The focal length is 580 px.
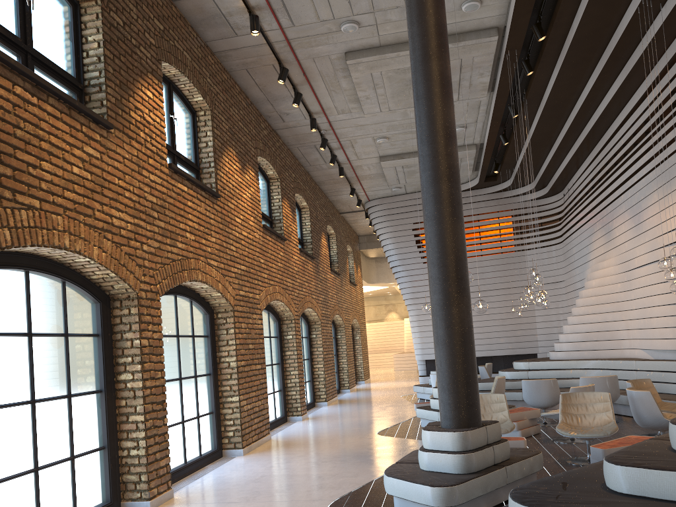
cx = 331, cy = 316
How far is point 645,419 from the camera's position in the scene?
678 centimetres

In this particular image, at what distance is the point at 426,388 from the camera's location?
14.6 m

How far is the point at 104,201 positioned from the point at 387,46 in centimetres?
558

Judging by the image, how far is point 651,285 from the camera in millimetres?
9638

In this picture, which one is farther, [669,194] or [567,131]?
[567,131]

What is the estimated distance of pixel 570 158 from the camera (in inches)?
523

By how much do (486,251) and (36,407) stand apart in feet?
48.2

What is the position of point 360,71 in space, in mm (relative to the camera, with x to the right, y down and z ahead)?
(475, -4028, 9574)

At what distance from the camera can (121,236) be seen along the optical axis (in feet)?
19.2

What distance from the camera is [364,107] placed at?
36.2ft

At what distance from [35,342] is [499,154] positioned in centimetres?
1265

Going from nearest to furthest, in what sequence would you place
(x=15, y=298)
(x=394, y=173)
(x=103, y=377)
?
(x=15, y=298) → (x=103, y=377) → (x=394, y=173)

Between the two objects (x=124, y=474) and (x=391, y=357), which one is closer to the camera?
(x=124, y=474)

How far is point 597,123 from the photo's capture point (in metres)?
11.1

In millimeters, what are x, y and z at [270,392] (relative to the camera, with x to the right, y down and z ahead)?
(-1210, 1526, 11691)

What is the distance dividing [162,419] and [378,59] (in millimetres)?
6461

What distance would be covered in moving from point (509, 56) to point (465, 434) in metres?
6.69

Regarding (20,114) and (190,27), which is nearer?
(20,114)

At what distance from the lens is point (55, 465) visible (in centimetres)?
514

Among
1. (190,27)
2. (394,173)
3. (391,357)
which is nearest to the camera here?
(190,27)

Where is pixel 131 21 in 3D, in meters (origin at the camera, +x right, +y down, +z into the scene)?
(-2.20, -3.24, 6.39)

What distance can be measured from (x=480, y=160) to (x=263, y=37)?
833 centimetres

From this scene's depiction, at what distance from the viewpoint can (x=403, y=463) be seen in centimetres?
570
